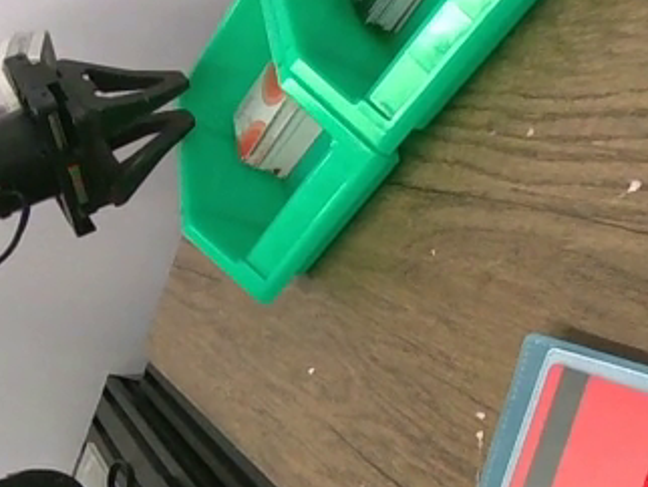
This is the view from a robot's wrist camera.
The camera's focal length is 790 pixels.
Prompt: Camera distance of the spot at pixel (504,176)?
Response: 36.8 cm

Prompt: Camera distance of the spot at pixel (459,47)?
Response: 37.1 cm

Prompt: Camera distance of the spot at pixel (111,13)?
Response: 69.9 cm

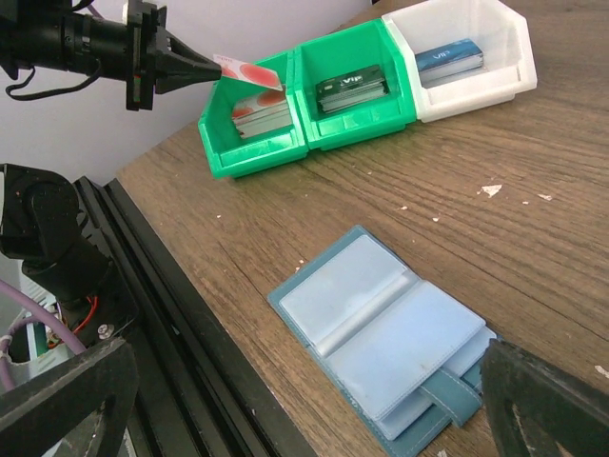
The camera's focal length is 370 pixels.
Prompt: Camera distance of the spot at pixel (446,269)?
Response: 29.4 cm

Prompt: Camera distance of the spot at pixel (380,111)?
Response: 40.1 cm

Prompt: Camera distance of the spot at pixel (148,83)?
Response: 39.3 cm

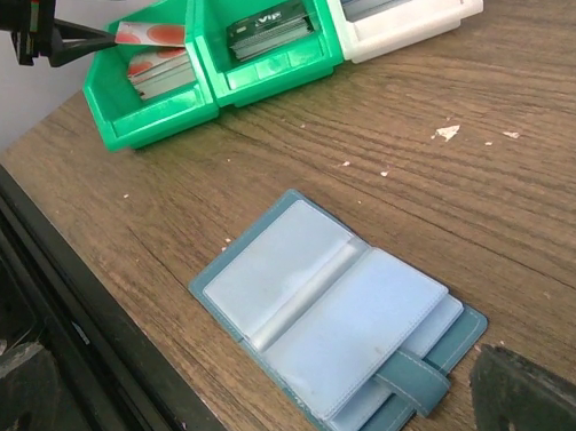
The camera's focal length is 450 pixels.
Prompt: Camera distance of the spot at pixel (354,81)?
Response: 41.8 cm

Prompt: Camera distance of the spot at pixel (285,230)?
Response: 31.0 cm

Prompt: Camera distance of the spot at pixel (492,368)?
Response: 8.8 cm

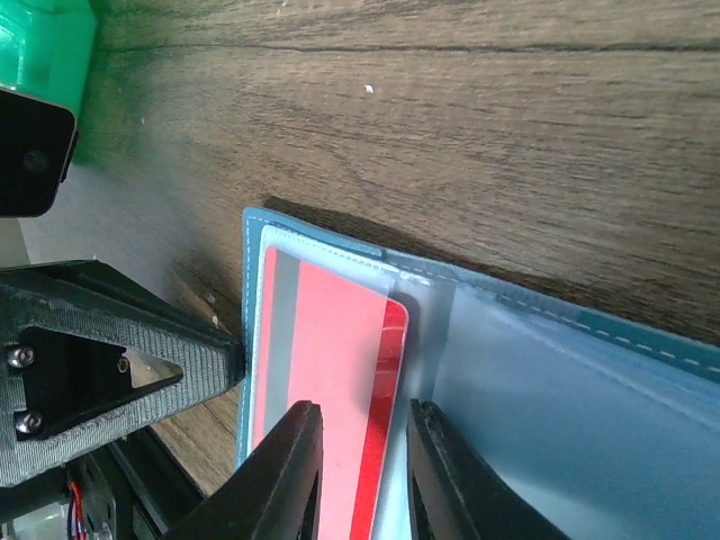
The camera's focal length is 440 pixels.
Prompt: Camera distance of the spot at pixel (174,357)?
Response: 13.8 cm

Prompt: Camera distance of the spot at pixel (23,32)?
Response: 18.7 cm

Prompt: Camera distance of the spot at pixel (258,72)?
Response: 13.6 cm

